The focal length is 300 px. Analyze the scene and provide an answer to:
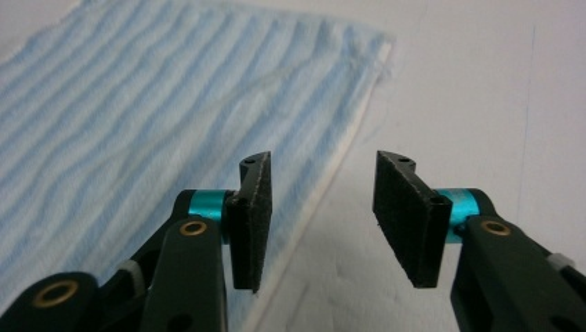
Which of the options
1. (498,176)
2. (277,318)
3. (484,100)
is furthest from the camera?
(484,100)

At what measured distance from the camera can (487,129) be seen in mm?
161

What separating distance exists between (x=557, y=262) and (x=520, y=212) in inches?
3.63

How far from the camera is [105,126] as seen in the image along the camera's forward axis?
0.583 feet

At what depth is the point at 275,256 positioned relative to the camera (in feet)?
0.437

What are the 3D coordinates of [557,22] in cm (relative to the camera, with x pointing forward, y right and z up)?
(20.1, 17.8, 9.6)

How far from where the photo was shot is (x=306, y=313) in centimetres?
12.1

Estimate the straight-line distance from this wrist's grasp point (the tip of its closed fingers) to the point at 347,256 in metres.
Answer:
0.041

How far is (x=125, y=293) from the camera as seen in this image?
0.061 metres

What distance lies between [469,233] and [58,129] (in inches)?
8.46

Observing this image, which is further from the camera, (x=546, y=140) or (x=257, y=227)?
(x=546, y=140)

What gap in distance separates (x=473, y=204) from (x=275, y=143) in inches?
4.19

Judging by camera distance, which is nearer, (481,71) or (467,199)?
(467,199)

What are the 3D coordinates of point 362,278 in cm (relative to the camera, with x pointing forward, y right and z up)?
(12.6, 3.0, -4.8)

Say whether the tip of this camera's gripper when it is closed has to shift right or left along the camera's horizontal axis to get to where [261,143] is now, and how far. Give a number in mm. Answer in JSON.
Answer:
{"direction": "left", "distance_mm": 26}

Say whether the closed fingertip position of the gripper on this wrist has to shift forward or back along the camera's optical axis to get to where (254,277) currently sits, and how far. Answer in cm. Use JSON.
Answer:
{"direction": "back", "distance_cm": 3.5}

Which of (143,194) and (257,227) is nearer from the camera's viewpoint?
(257,227)

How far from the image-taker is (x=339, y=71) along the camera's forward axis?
0.623 feet

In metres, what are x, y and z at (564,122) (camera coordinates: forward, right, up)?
(0.161, 0.146, 0.023)

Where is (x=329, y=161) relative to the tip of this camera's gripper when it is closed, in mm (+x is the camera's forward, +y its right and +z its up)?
(44, 10, 9)

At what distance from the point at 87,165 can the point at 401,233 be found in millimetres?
165

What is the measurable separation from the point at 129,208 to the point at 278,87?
107 mm

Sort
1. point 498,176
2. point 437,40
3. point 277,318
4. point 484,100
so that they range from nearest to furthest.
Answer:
point 277,318 → point 498,176 → point 484,100 → point 437,40

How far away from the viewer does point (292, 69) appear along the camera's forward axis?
193 mm

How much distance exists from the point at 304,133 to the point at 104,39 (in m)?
0.174

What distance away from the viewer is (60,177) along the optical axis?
16.1cm

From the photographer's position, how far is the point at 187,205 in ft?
0.259
